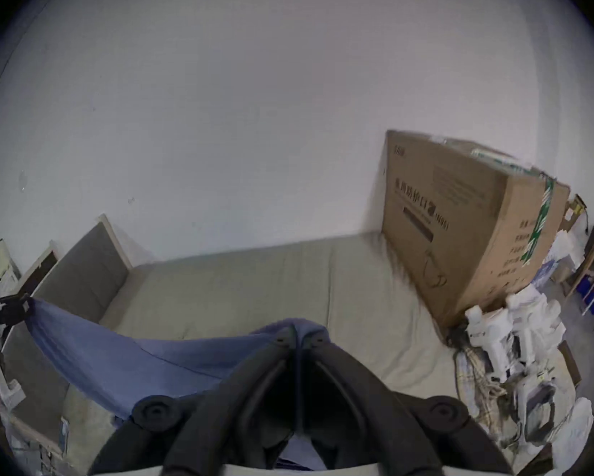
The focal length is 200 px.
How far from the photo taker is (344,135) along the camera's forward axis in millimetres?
760

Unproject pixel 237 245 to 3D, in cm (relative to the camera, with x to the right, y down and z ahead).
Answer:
(-30.0, 3.4, 100.7)

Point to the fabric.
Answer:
[149,357]

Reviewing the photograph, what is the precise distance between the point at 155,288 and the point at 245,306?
527mm

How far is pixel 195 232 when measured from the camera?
37.59 inches

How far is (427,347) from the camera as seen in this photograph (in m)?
0.47

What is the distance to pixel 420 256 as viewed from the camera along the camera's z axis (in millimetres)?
661

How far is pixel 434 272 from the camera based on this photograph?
572 millimetres

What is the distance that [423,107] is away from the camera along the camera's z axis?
2.211 ft

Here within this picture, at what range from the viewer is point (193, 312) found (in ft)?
2.29

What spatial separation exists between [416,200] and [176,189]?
101.3 centimetres

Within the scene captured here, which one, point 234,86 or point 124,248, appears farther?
point 124,248

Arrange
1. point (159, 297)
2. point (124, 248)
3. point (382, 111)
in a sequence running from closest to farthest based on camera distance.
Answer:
point (382, 111) → point (159, 297) → point (124, 248)

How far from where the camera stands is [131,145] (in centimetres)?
68.9

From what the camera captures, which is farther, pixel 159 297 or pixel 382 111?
pixel 159 297

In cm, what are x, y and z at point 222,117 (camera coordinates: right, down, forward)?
(-29.7, -48.1, 69.2)

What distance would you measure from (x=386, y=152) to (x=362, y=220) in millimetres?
352

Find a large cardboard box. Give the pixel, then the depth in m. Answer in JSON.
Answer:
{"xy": [471, 221], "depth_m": 0.388}

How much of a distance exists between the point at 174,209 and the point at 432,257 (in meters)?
1.11
